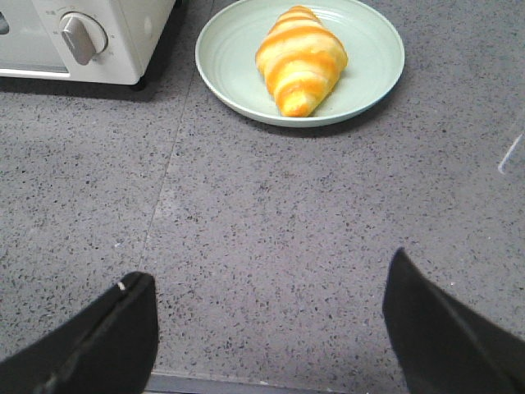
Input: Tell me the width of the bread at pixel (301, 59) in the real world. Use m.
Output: 0.07 m
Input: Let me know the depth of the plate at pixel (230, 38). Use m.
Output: 0.42 m
